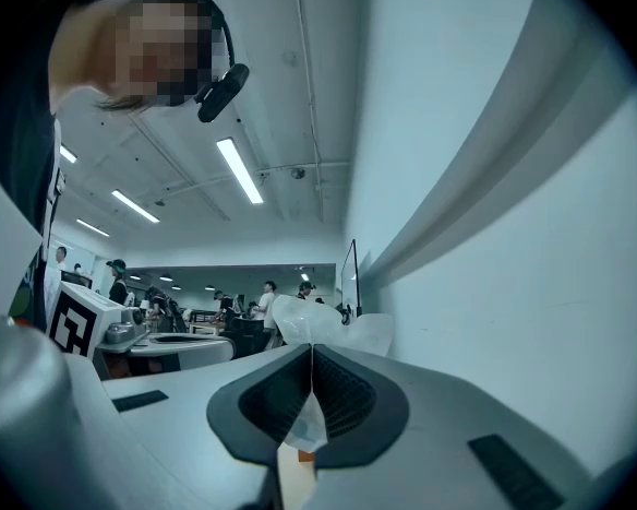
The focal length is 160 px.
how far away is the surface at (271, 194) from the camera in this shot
The z-distance from the camera to the surface at (271, 194) is 2.99 meters.

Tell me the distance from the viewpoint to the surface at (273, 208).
The z-distance from the camera to the surface at (273, 208) is 3.50 meters.

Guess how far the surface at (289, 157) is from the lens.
The surface at (289, 157) lies at roughly 2.26 meters from the camera.

